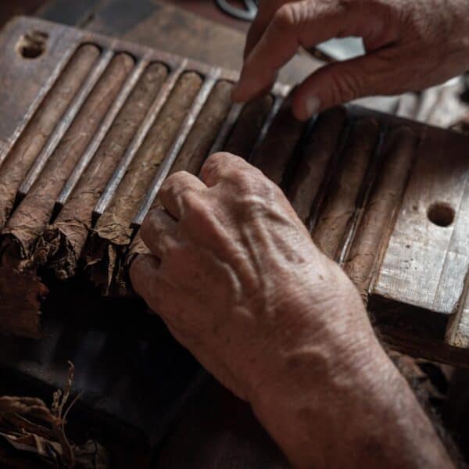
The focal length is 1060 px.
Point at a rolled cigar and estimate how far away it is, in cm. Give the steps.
Location: (137, 184)
Edges: (92, 278), (192, 72)
Size in pixels = √((192 - 92)² + (278 - 72)²) = 229 px
Real size ≈ 13.5 cm
Depth = focal length × real size / size in pixels = 1060 × 13.5 / 229 = 62.5 cm
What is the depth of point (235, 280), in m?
0.54
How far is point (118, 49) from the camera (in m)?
0.70
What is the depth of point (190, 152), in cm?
64.4
